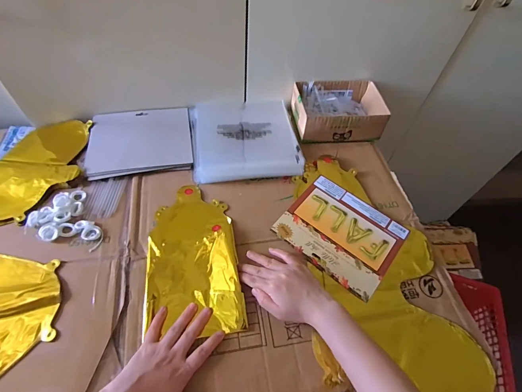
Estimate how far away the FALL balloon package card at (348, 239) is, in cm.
53.7
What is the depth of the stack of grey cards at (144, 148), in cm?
62.8
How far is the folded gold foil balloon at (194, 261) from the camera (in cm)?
50.6
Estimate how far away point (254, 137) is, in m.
0.646
